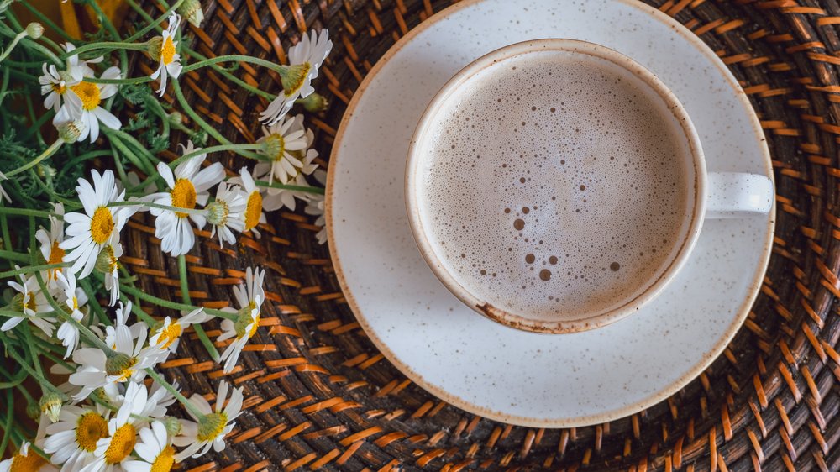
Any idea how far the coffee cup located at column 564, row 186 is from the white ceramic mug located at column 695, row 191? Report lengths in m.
0.040m
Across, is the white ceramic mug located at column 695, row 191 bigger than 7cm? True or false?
true
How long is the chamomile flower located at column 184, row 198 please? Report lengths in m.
0.032m
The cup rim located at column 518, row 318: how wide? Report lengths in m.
0.090m
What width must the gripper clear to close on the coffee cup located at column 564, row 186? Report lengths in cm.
11.5cm
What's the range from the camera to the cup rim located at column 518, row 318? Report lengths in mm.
337mm
